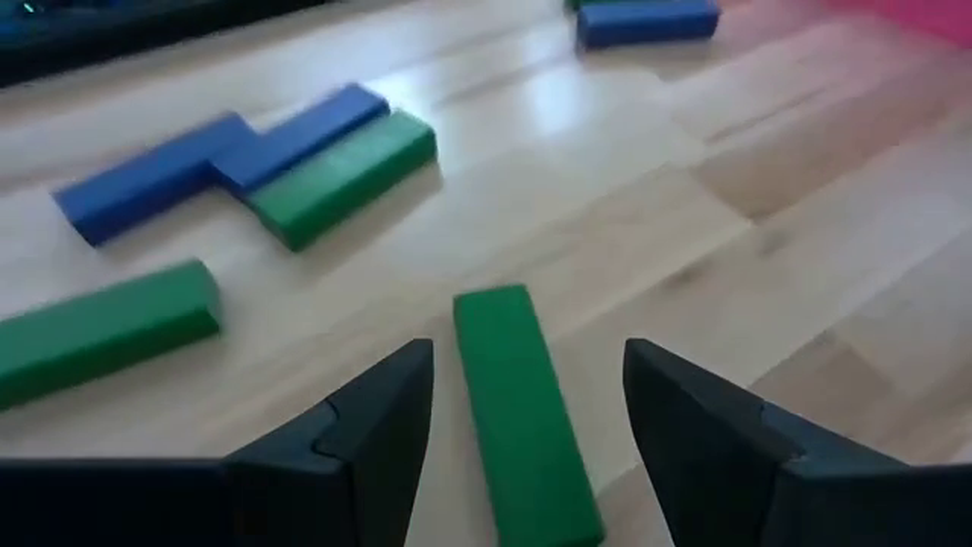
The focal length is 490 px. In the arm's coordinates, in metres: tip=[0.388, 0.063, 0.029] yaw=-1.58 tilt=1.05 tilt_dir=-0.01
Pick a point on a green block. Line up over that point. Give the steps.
Green block: at (520, 418)
Where the gripper would land: (527, 417)
Gap right in the image ~ -0.002 m
Gap up in the image ~ 0.000 m
Image right, in the arm's axes = (cos(yaw), sin(yaw)) = (cos(-1.58), sin(-1.58)) = (-0.009, -1.000)
Image up, in the arm's axes = (-sin(yaw), cos(yaw)) = (1.000, -0.009)
Move = gap right * image right + gap up * image up = -0.002 * (-0.009, -1.000) + 0.000 * (1.000, -0.009) = (0.000, 0.002) m
New position = tip + move = (0.388, 0.063) + (0.000, 0.002) = (0.388, 0.065) m
Length of the move = sqrt(0.000**2 + 0.002**2) = 0.002 m
Lined up to begin with (within 0.02 m)? 0.002 < 0.02, so yes
